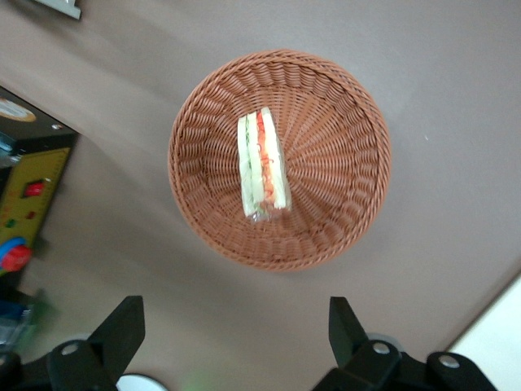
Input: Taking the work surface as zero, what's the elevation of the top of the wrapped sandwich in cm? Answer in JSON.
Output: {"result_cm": 12.8}
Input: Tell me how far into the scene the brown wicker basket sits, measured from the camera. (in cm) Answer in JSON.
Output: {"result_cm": 43.4}
